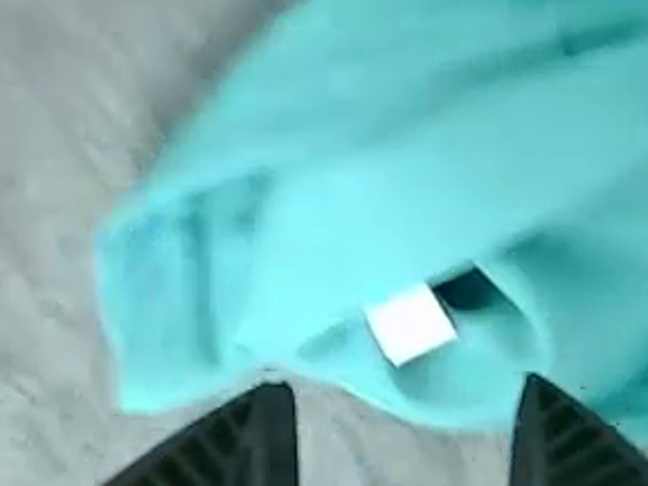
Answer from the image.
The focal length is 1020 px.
Estimate how far from the lens the small white label at <410, 325> is. Report lengths in centimetres. 18.4 cm
Checking: how far is the spot at pixel <624, 68> from my camera right now? Report lengths in centimetres. 16.4 cm
Depth of the spot at pixel <538, 439> from the viewer? Report lengths in centimetres. 12.0 cm
Camera distance of the spot at pixel <646, 75>? Report lengths in centimetres. 16.3 cm
Between the small white label at <410, 325> and the spot at pixel <538, 439>, what's the distance? Report lengths in centimetres. 6.5 cm
Give the range difference of the spot at pixel <487, 385> relative to the spot at pixel <237, 424>. Report lengths in centimetres. 6.3 cm
depth from camera for the spot at pixel <75, 142>
Report lengths in centimetres. 22.2 cm
distance from the spot at pixel <624, 68> to the spot at pixel <646, 75>? Report lengths in centimetres. 0.4 cm
